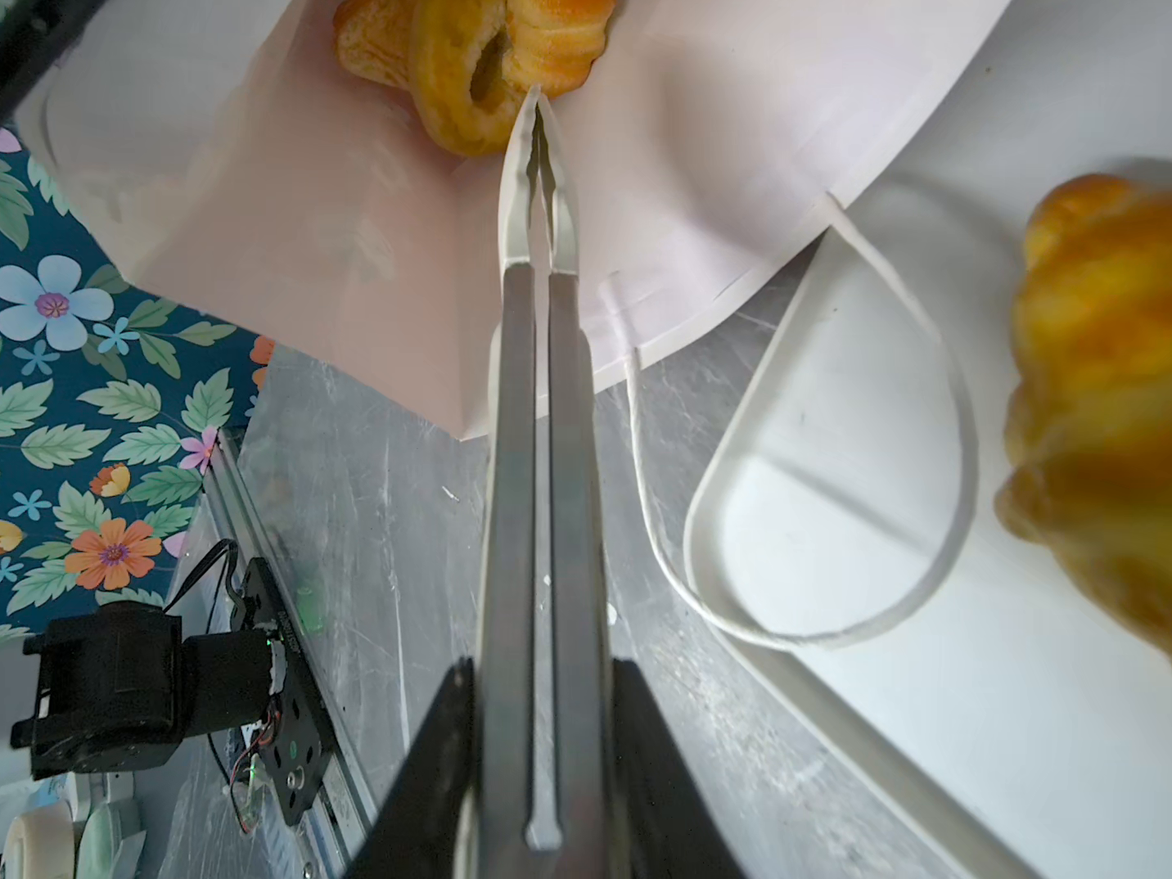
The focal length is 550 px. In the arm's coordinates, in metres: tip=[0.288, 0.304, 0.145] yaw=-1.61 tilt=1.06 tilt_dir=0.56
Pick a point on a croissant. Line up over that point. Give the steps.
Croissant: at (1148, 407)
Going straight down, the gripper lands at: (806, 639)
Offset right in the picture ≈ 0.087 m
Offset up in the picture ≈ 0.045 m
Picture right, in the arm's axes = (cos(yaw), sin(yaw)) = (cos(-1.61), sin(-1.61)) = (-0.039, -0.999)
Picture up, in the arm's axes = (-sin(yaw), cos(yaw)) = (0.999, -0.039)
Move = offset right * picture right + offset up * picture up = 0.087 * (-0.039, -0.999) + 0.045 * (0.999, -0.039) = (0.042, -0.089) m
Target = tip + move = (0.288, 0.304) + (0.042, -0.089) = (0.330, 0.215) m
Length of the move = sqrt(0.042^2 + (-0.089)^2) = 0.098 m
Lined up before the move (within 0.02 m)? 0.098 >= 0.02, so no
